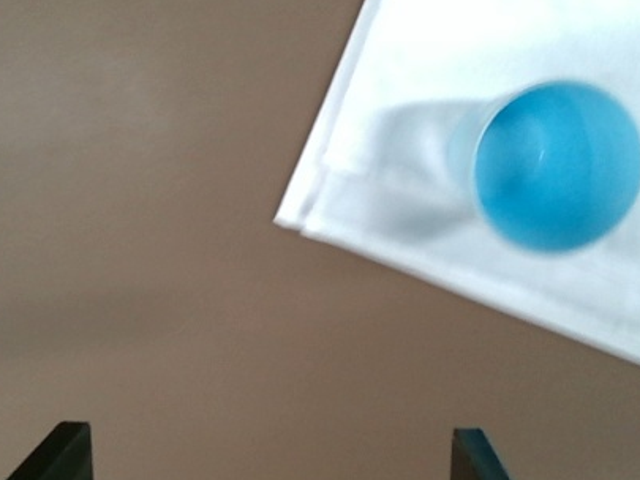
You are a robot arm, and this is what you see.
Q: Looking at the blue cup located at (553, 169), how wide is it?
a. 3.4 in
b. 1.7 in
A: a
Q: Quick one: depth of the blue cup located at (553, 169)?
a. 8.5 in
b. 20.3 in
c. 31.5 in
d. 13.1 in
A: d
